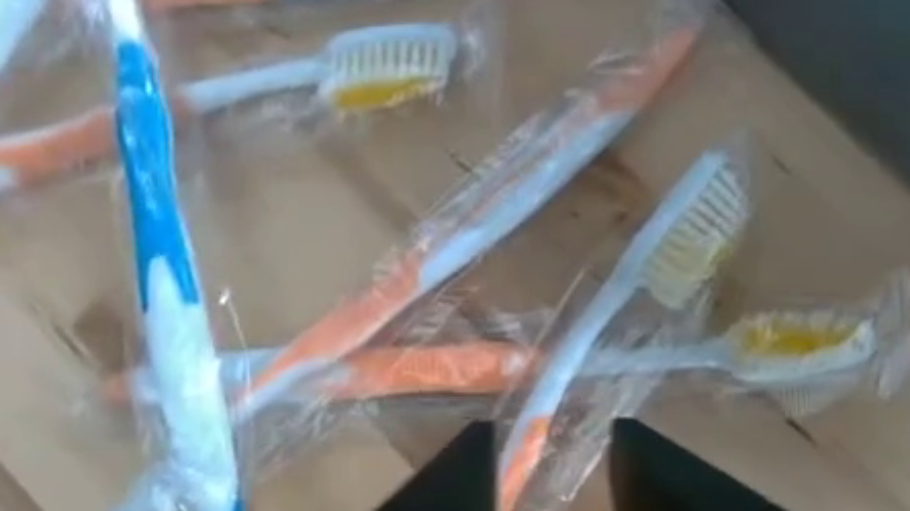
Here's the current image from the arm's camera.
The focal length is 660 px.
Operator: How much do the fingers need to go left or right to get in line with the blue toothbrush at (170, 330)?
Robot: left by 0.083 meters
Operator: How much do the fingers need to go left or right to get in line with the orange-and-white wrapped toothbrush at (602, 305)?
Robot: right by 0.012 meters
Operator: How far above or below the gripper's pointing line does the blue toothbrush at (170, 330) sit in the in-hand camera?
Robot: up by 0.005 meters
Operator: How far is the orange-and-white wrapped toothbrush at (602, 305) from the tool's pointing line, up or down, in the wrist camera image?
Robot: up by 0.010 meters
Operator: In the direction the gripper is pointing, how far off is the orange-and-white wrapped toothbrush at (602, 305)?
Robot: ~0.043 meters
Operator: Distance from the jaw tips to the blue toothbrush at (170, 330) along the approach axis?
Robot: ~0.040 meters
